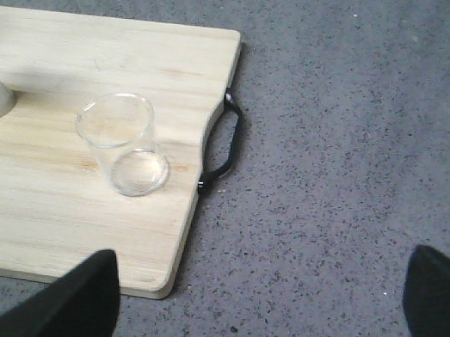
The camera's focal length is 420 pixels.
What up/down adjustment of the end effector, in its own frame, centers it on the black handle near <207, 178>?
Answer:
5.3cm down
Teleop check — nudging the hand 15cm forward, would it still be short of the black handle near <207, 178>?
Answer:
Yes
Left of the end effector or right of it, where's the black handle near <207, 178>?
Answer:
Left
